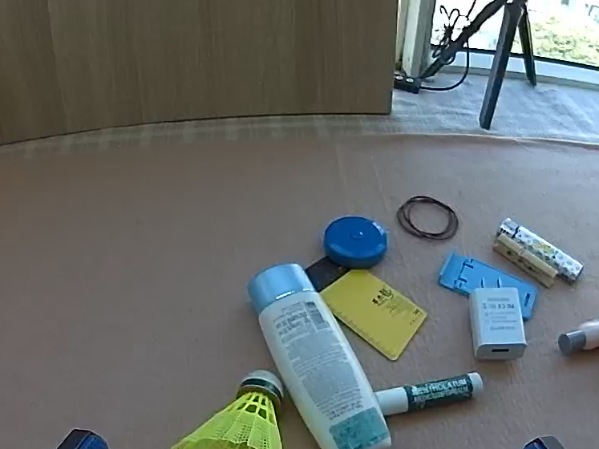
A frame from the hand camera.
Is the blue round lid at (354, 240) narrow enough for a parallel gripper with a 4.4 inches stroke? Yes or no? yes
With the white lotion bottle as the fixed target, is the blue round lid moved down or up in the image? down
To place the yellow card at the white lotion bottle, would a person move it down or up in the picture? down
